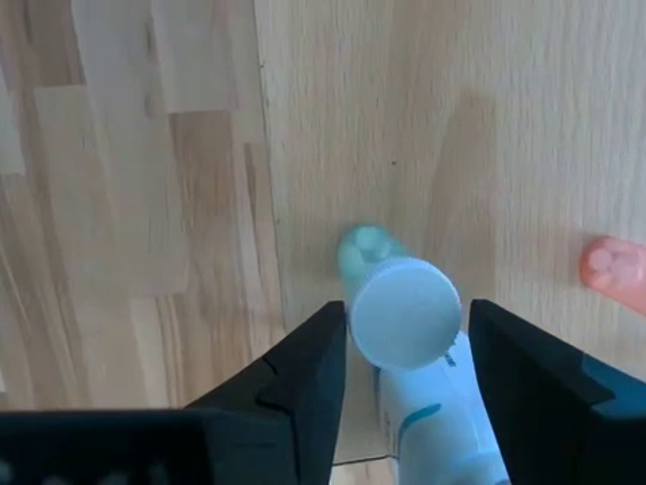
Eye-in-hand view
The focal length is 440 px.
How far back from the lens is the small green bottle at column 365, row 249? Somewhere near 14.8cm.
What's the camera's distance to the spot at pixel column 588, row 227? 16.2cm or so.
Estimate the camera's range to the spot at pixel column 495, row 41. 14.7cm.
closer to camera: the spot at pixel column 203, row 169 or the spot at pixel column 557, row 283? The spot at pixel column 557, row 283, by the look of it.
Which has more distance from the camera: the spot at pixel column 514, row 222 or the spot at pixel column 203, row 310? The spot at pixel column 203, row 310 is deeper.
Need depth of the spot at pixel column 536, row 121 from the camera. 15.2cm from the camera.
